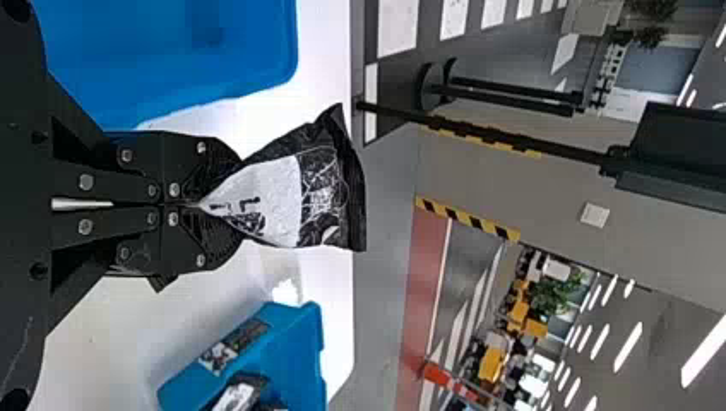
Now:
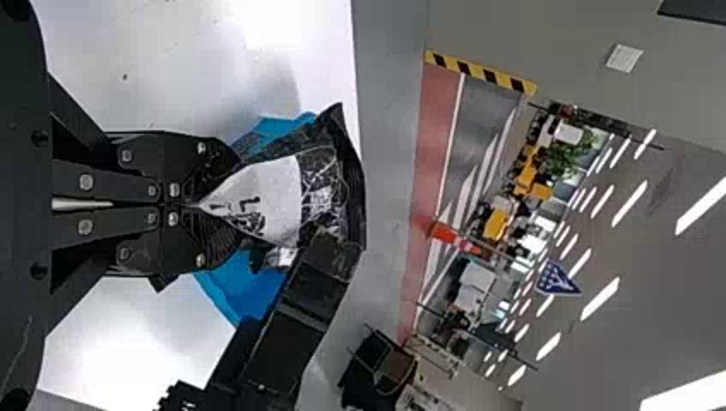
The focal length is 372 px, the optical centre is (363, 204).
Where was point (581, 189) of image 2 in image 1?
[576, 326]
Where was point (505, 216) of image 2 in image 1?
[501, 355]
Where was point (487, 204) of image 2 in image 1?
[480, 341]
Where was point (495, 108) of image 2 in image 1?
[483, 245]
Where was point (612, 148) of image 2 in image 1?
[600, 285]
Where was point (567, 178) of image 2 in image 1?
[561, 314]
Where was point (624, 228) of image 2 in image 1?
[627, 374]
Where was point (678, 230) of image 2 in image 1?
[685, 381]
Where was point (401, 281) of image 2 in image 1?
out of view
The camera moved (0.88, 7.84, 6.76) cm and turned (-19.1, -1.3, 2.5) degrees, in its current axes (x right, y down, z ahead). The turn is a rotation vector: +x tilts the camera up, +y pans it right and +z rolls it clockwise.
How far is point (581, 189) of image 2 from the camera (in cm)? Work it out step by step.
In image 1: (576, 326)
Lens distortion: small
Corrected for the turn = (576, 326) rotated by (19.1, 1.3, -2.5) degrees = (579, 189)
Parallax in x = 579 - 581 = -2 px, too small to triangulate
Depth ~ 896.4 cm
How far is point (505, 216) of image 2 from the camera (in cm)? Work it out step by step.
In image 1: (501, 355)
Lens distortion: small
Corrected for the turn = (501, 355) rotated by (19.1, 1.3, -2.5) degrees = (504, 218)
Parallax in y = 218 - 216 = 2 px, too small to triangulate
Depth ~ 815.3 cm
